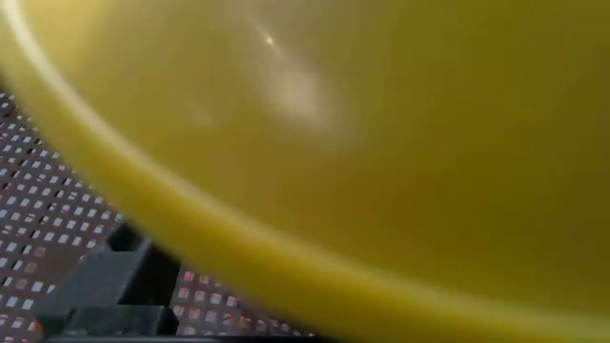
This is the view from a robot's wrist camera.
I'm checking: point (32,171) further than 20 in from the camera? No
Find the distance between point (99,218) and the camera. Point (99,218) sits about 9.0 in away.
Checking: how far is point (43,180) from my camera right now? 9.5 in.
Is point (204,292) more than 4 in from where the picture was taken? Yes
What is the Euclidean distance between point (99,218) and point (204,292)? Roughly 3.8 in in a straight line.
